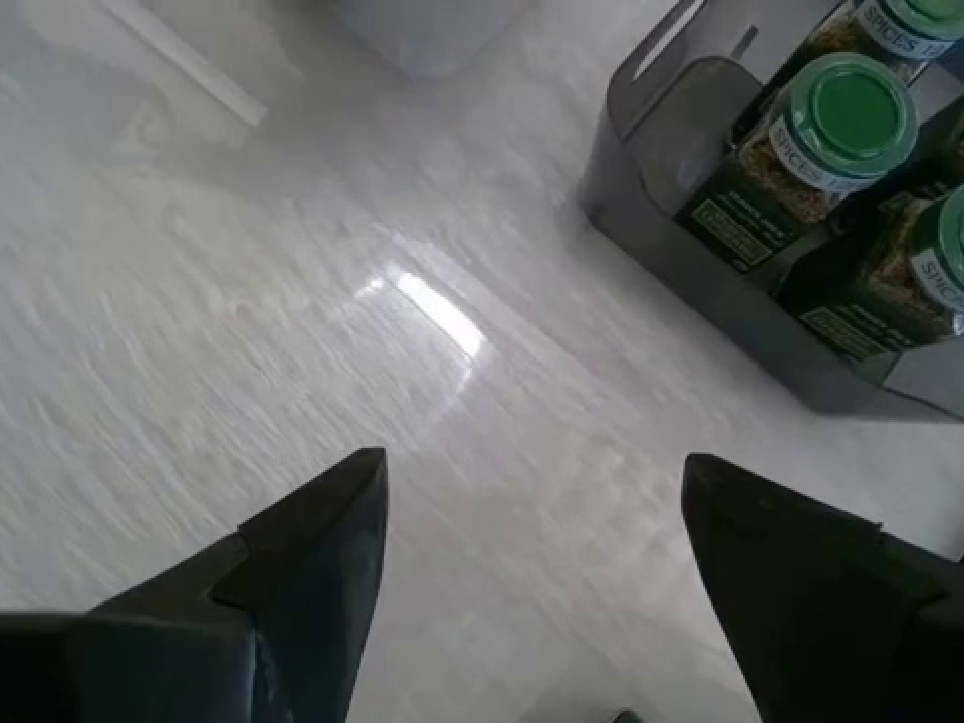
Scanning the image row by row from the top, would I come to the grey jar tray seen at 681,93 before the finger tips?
Yes.
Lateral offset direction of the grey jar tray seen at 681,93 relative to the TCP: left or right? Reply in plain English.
Looks like right.
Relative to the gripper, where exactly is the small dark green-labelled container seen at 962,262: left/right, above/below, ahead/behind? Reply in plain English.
Go 14.6 centimetres to the right, 1.4 centimetres up and 10.9 centimetres forward.
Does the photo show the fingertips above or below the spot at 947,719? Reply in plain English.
The fingertips appear above the spot at 947,719 in the photo.
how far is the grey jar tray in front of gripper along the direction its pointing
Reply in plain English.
26.8 centimetres forward.
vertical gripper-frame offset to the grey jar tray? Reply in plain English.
7.0 centimetres up in the tool frame.
